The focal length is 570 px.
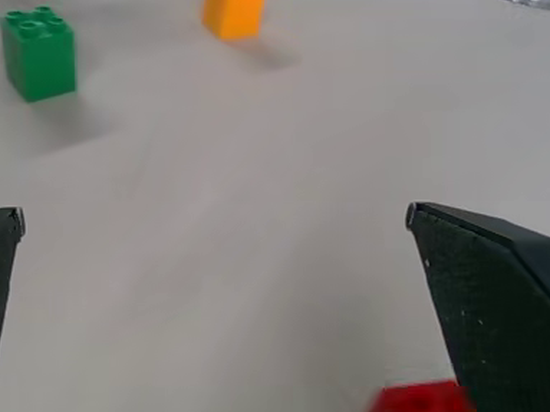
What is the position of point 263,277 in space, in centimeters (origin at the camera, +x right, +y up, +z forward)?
(-0.5, -2.9, 23.5)

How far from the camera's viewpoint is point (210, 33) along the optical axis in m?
0.398

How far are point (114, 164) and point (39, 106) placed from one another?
0.221 ft

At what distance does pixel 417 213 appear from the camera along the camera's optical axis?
0.110 m

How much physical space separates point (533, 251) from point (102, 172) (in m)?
0.222

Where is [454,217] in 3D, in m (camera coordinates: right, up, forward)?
(0.029, -0.002, 0.097)

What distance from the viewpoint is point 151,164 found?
28.0 centimetres

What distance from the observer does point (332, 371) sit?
208 mm

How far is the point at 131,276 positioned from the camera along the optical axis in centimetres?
22.3

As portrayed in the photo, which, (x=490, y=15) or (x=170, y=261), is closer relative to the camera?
(x=170, y=261)

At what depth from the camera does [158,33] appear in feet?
1.264

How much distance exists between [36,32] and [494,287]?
0.877 feet

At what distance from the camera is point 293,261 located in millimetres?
245

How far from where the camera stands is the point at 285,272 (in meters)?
0.240

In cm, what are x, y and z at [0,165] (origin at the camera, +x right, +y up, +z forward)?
(-13.3, 1.9, 26.0)

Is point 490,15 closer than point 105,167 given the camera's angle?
No

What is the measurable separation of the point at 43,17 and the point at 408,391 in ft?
0.834

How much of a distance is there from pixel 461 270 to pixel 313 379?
0.123 meters

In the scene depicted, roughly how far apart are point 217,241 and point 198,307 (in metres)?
0.037

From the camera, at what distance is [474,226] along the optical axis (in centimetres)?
9.1
